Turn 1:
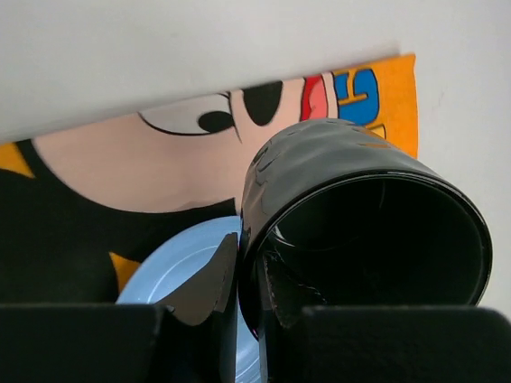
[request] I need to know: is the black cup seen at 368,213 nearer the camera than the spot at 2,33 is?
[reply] yes
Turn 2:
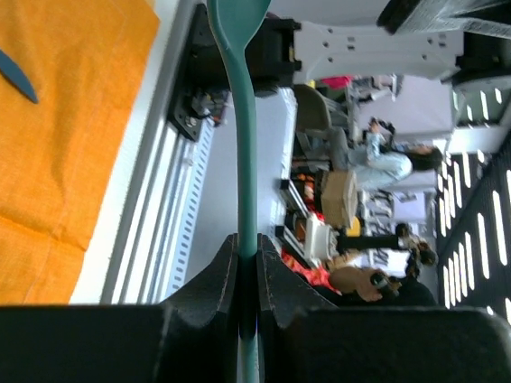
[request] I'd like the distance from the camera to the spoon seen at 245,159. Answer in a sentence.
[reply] The distance between the lens and the spoon seen at 245,159 is 109 mm.
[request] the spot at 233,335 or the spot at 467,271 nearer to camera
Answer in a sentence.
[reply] From the camera's viewpoint, the closer of the spot at 233,335 and the spot at 467,271 is the spot at 233,335.
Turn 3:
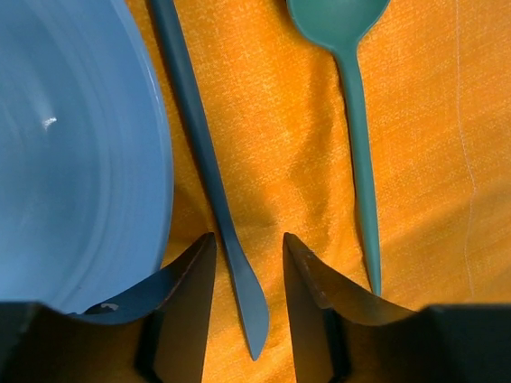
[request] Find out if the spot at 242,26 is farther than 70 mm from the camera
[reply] yes
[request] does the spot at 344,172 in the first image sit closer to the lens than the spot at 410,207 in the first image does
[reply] yes
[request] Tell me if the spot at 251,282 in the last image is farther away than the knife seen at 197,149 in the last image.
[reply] yes
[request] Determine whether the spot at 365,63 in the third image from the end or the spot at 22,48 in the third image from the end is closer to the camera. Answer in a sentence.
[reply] Looking at the spot at 365,63 in the third image from the end and the spot at 22,48 in the third image from the end, what sits nearer the lens is the spot at 22,48 in the third image from the end.
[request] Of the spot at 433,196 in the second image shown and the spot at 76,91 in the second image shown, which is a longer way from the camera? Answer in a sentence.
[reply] For the spot at 433,196 in the second image shown versus the spot at 76,91 in the second image shown, the deeper object is the spot at 433,196 in the second image shown.
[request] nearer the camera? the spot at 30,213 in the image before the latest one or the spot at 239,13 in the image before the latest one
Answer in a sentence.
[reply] Looking at the spot at 30,213 in the image before the latest one and the spot at 239,13 in the image before the latest one, what sits nearer the lens is the spot at 239,13 in the image before the latest one.
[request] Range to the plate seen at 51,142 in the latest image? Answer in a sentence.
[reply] The depth of the plate seen at 51,142 in the latest image is 112 mm.
